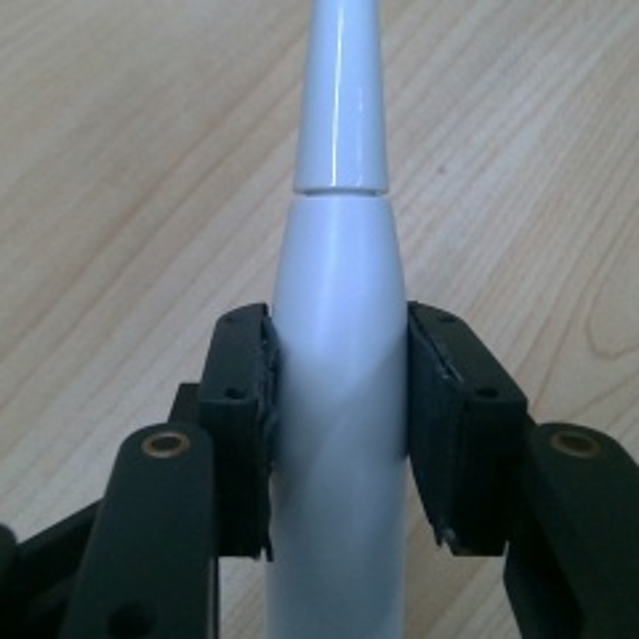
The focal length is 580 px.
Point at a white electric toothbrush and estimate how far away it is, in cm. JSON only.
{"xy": [336, 347], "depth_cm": 9.1}
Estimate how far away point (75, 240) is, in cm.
18.4
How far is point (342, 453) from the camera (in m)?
0.092
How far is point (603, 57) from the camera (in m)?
0.179
